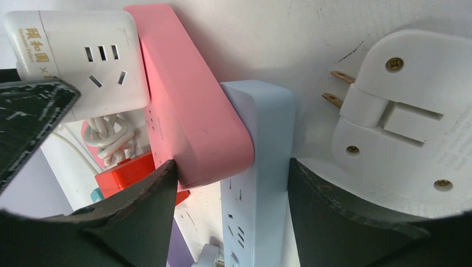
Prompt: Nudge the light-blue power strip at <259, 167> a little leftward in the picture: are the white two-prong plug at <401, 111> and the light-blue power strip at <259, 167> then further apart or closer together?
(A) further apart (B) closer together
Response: (A) further apart

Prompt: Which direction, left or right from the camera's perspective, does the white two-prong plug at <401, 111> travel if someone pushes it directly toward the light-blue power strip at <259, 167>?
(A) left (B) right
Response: (A) left

